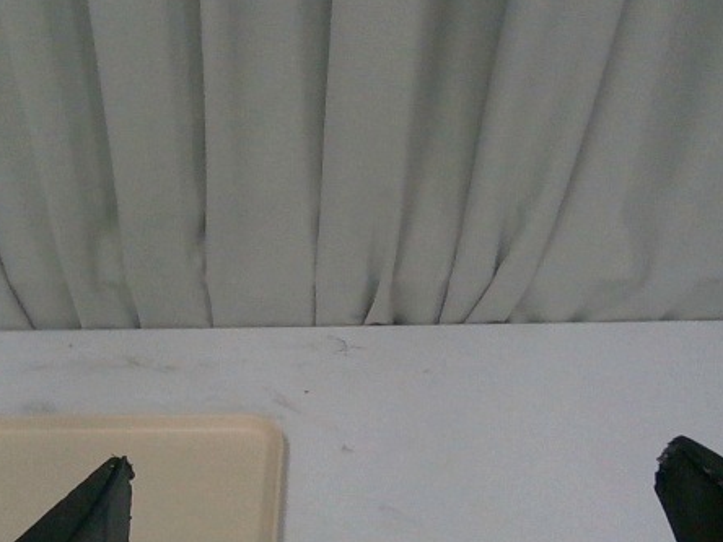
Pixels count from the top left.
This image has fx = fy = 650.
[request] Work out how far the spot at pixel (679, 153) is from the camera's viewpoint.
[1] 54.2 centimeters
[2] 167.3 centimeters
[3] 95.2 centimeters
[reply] 1
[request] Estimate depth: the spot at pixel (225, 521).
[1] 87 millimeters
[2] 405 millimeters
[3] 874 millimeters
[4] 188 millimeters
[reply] 2
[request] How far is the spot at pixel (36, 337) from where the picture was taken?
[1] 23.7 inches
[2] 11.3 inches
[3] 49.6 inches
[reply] 1
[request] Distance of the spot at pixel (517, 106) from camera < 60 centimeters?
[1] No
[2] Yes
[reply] 2
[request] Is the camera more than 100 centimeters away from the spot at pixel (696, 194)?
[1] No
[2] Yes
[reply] 1
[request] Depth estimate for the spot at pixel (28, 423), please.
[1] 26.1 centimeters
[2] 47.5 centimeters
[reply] 2
